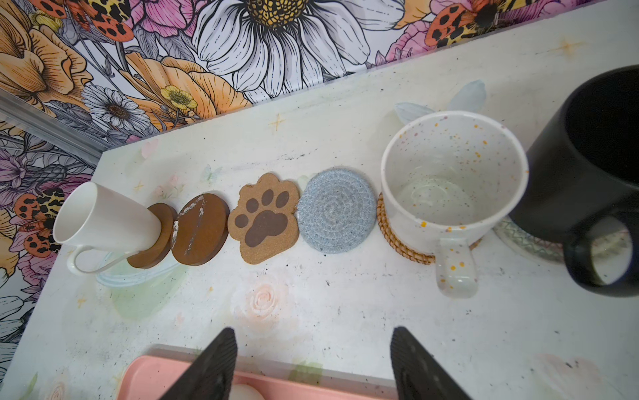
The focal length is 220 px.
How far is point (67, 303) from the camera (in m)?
0.42
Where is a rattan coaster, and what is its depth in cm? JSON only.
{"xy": [416, 257], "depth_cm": 23.2}
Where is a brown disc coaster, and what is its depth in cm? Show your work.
Location: (200, 232)
Endpoints: (194, 265), (207, 193)
Size in pixels = sqrt((207 - 194)^2 + (265 - 193)^2) = 73 px
True size ≈ 10.8 cm
Distance from the camera = focal length * true size / size in pixels = 220 * 10.8 / 73 = 32.5 cm
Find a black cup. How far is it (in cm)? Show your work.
Location: (566, 152)
Endpoints: (574, 91), (574, 279)
Size in pixels = 279 - 91 = 188 px
True size ≈ 12.5 cm
Distance from the camera = focal length * true size / size in pixels = 220 * 12.5 / 188 = 14.6 cm
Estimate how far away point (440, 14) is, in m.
0.30
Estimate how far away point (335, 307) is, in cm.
24.8
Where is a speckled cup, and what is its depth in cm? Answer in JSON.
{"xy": [453, 161], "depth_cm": 21.0}
